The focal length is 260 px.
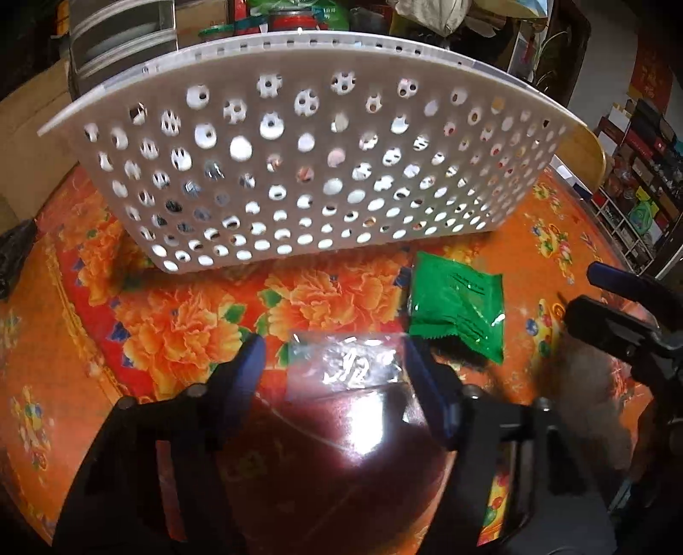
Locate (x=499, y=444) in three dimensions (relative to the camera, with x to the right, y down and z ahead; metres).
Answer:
(0.044, 0.046, 0.048)

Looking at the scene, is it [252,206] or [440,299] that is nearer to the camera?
[252,206]

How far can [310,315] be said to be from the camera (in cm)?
14.5

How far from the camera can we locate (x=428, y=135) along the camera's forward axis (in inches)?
3.58

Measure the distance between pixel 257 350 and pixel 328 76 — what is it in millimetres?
104

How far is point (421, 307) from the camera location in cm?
13.4

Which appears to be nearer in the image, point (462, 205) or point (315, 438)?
point (315, 438)

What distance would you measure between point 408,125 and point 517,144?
7.0cm

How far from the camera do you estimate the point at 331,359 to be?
5.16 inches

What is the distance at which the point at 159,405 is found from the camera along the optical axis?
0.06 metres

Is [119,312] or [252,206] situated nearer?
[252,206]

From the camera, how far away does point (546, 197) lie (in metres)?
0.26

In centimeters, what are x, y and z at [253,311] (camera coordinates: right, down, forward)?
(-4.6, 2.3, 14.3)

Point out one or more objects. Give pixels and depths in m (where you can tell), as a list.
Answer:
- black bag [13,256]
- orange flowered tablecloth [171,325]: 0.133 m
- clear packet [346,376]
- white perforated basket [299,43]
- shiny green packet [457,299]: 0.141 m

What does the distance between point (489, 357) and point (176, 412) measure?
146 millimetres

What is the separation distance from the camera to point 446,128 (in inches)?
3.47

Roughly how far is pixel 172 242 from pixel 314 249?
3.12 inches

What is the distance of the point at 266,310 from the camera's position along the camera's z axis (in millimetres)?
145
